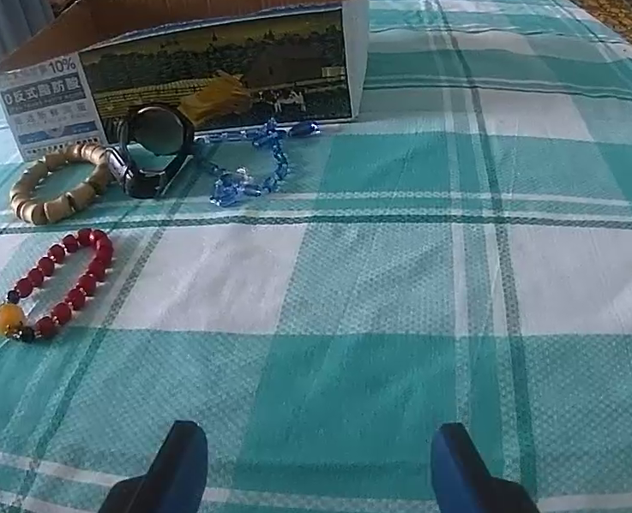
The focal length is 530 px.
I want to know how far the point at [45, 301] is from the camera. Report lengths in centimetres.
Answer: 24.2 cm
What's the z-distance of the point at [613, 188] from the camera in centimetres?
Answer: 26.7 cm
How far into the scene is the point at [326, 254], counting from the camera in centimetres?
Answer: 24.6 cm
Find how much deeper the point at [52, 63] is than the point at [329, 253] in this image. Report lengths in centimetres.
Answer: 7.8 cm
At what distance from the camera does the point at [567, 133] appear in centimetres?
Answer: 32.0 cm
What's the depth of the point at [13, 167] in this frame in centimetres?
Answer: 37.6 cm
